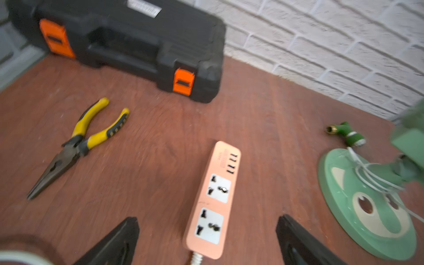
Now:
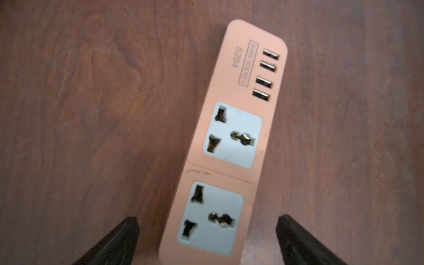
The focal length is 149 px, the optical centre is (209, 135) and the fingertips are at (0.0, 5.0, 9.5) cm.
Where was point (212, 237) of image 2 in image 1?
[210, 235]
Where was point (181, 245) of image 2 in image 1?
[196, 237]
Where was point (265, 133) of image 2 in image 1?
[232, 188]
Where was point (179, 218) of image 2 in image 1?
[195, 224]
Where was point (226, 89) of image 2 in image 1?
[215, 168]
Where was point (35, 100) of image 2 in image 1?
[128, 168]
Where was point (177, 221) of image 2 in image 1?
[194, 225]
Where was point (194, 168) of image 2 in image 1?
[202, 201]
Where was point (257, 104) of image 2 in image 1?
[229, 175]
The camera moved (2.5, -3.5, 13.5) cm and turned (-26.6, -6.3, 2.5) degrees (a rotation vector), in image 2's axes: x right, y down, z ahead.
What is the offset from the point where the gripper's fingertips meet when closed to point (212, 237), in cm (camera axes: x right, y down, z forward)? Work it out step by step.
In image 1: (210, 235)
Lens distortion: small
Without the rotation = (210, 235) rotated by (26.6, 6.3, -2.5) degrees = (228, 154)
Disparity in y = 154 - 237 = -83 px
Pixels from centre = 154 - 135 = 19 px
Depth = (focal length × move down - pixels from centre × move ahead) / disparity = (149 × (-3.5) - 19 × 13.5) / (-83) = (-521.5 - 256.5) / (-83) = -778 / (-83) = 9.4 cm
Right of the camera ≈ 0.2 cm
Down from the camera ≈ 6.0 cm
From the fingertips = (right, down, depth) - fingertips = (0.2, 6.0, 9.4) - (0.0, 5.0, 9.5) = (0.2, 1.0, -0.1) cm
If I closed now, would that point be between the fingertips? yes
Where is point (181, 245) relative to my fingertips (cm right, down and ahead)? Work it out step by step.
In image 1: (196, 237)
Lens distortion: small
Without the rotation = (196, 237) rotated by (26.6, 6.3, -2.5) degrees = (216, 155)
Disparity in y = 155 - 245 = -90 px
Pixels from centre = 155 - 135 = 20 px
Depth = (focal length × move down - pixels from centre × move ahead) / disparity = (149 × (-3.5) - 20 × 13.5) / (-90) = (-521.5 - 270) / (-90) = -791.5 / (-90) = 8.8 cm
Right of the camera ≈ -1.6 cm
Down from the camera ≈ 6.1 cm
From the fingertips = (right, down, depth) - fingertips = (-1.6, 6.1, 8.8) - (0.0, 5.0, 9.5) = (-1.6, 1.1, -0.7) cm
If I closed now, would that point be between the fingertips? yes
